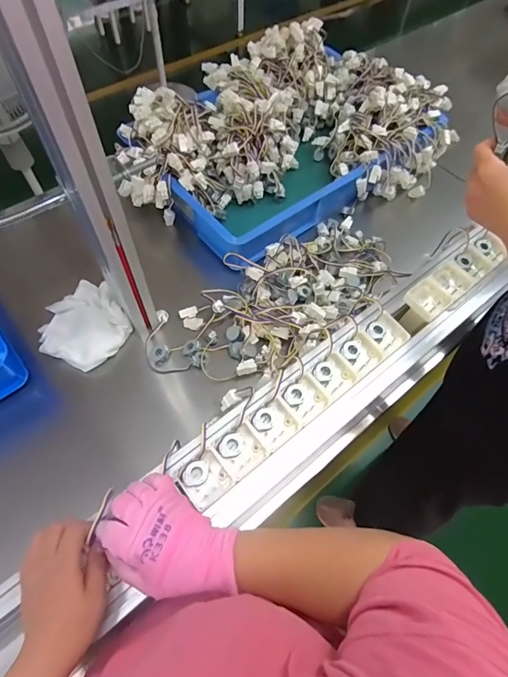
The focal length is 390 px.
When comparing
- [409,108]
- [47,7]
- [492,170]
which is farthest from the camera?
[409,108]

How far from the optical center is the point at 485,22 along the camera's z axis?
58.06 inches

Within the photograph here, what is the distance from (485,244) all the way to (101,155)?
56.7 centimetres

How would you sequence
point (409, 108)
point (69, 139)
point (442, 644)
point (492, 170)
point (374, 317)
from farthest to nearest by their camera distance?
1. point (409, 108)
2. point (374, 317)
3. point (492, 170)
4. point (69, 139)
5. point (442, 644)

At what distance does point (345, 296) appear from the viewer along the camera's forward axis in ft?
2.306

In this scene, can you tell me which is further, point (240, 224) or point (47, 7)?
point (240, 224)

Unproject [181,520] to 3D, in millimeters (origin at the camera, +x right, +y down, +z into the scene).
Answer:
(-68, 171, 368)

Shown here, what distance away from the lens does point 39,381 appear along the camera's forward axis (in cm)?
66.8

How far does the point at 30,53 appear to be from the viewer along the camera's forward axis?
302 millimetres

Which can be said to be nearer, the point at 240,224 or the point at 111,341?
the point at 111,341

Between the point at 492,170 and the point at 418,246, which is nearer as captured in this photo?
the point at 492,170

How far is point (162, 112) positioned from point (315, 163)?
0.364 meters

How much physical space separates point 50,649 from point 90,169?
1.447ft

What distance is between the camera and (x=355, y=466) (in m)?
1.333

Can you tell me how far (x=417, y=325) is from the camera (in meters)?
0.581

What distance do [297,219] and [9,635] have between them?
73.4 cm

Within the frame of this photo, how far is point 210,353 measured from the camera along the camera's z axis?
666 millimetres

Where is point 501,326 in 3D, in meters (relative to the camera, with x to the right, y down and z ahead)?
(0.359, -0.017, 0.569)

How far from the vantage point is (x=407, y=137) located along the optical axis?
82.4cm

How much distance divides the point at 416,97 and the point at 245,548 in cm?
97.1

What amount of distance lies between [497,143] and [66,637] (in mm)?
687

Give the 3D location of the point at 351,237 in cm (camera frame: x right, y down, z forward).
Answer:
(19.6, -20.3, 78.7)

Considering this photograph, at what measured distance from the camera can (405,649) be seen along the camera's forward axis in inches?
7.98
